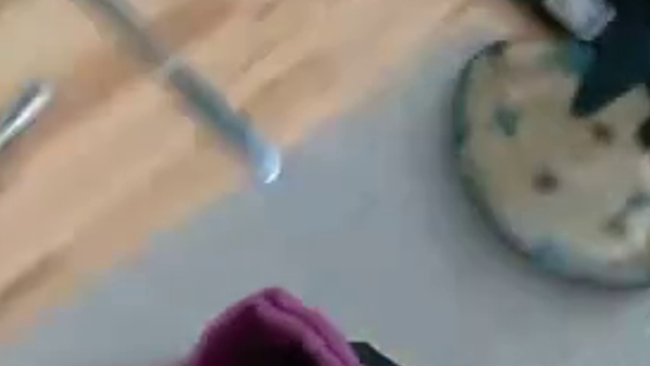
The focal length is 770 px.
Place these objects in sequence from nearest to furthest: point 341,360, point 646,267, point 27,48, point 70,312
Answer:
point 341,360 < point 70,312 < point 27,48 < point 646,267

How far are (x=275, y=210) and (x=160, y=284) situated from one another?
96 millimetres

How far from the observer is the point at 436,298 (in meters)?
0.53

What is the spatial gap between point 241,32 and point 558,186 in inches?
10.72

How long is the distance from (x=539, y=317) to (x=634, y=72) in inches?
7.96

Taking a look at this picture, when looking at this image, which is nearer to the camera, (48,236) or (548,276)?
(48,236)

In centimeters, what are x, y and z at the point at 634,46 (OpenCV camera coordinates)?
(15.7, -6.9, 41.2)

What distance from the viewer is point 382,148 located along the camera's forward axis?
574 millimetres

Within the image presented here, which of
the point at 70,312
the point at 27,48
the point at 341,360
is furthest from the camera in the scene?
the point at 27,48

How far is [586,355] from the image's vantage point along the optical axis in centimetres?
54.6

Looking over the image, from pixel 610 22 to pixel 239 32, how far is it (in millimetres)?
269

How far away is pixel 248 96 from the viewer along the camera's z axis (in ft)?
1.82

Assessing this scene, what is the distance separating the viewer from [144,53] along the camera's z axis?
540mm

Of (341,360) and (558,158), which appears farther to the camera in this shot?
(558,158)

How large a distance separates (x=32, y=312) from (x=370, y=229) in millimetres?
229

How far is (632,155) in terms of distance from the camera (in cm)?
66.6

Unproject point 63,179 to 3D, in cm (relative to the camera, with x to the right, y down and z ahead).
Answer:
(-16.3, -0.2, 47.0)

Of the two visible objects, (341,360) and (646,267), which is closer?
(341,360)

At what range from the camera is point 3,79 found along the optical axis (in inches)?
19.26

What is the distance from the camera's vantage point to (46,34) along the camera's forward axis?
517 millimetres

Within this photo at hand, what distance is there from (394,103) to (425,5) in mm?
114

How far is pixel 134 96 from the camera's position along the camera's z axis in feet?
1.70

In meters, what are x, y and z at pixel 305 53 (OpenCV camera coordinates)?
(-0.016, -0.097, 0.594)
